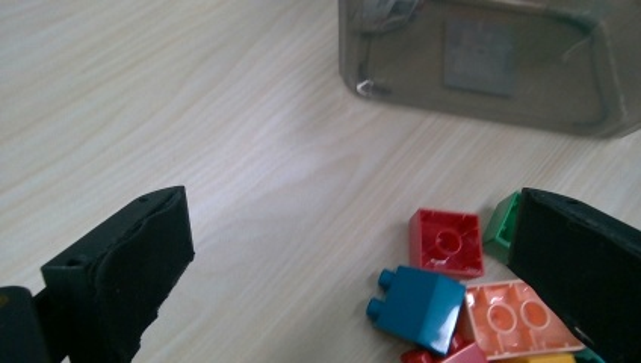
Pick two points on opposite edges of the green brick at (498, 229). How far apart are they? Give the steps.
Physical size ≈ 3.3 cm
Endpoints: (493, 257), (506, 197)
Size in the image = √((506 − 493)² + (257 − 197)²) = 61 px
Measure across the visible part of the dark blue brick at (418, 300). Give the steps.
Physical size ≈ 3.1 cm
Endpoints: (404, 337), (430, 273)
Size in the image = √((430 − 404)² + (337 − 273)²) = 69 px
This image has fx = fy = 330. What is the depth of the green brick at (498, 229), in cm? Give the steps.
Depth = focal length × physical size ÷ size in the image = 330 × 3.3 ÷ 61 = 17.9 cm
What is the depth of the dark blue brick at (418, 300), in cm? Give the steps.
Depth = focal length × physical size ÷ size in the image = 330 × 3.1 ÷ 69 = 14.8 cm
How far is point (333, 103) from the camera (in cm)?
22.6
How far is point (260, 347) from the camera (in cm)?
16.4
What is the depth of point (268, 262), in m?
0.182
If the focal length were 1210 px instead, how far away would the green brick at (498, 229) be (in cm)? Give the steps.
Depth = focal length × physical size ÷ size in the image = 1210 × 3.3 ÷ 61 = 65.5 cm
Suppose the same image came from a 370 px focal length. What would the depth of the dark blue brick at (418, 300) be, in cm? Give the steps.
Depth = focal length × physical size ÷ size in the image = 370 × 3.1 ÷ 69 = 16.6 cm
